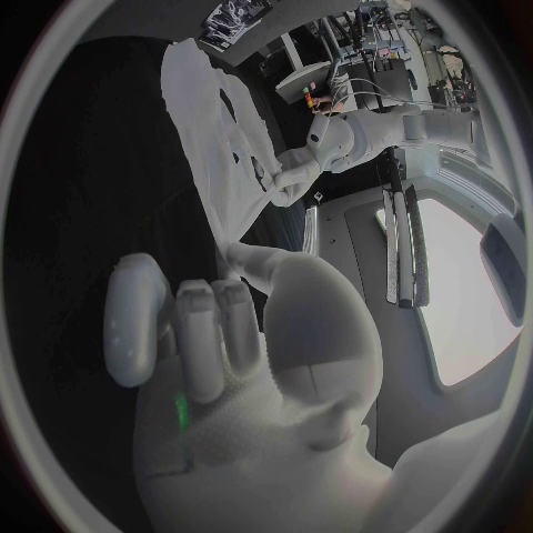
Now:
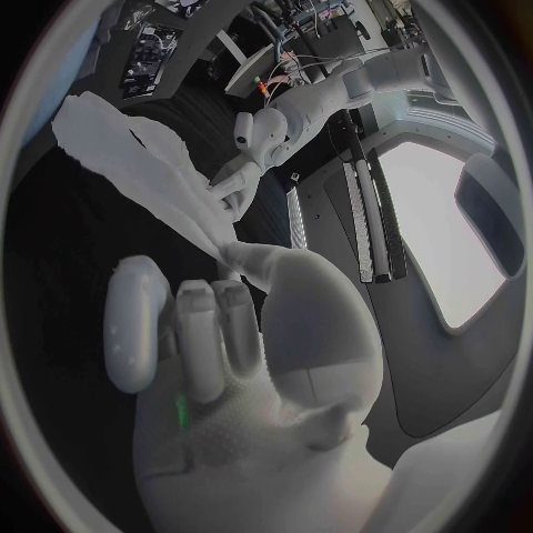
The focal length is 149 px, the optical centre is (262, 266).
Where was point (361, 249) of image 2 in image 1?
[390, 272]
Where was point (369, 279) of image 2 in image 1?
[393, 300]
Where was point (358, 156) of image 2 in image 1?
[397, 188]
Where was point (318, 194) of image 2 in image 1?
[337, 220]
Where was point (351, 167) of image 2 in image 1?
[389, 196]
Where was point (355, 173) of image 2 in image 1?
[392, 203]
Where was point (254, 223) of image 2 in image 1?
[275, 224]
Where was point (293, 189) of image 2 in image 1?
[314, 207]
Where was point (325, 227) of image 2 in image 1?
[339, 253]
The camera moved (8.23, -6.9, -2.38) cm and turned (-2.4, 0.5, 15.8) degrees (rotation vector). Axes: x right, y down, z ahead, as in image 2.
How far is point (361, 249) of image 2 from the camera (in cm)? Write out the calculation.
In image 1: (390, 272)
Lens distortion: too large to triangulate
Estimated depth ≈ 37.9 cm
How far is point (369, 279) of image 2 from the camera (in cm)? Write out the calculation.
In image 1: (393, 300)
Lens distortion: too large to triangulate
Estimated depth ≈ 35.6 cm
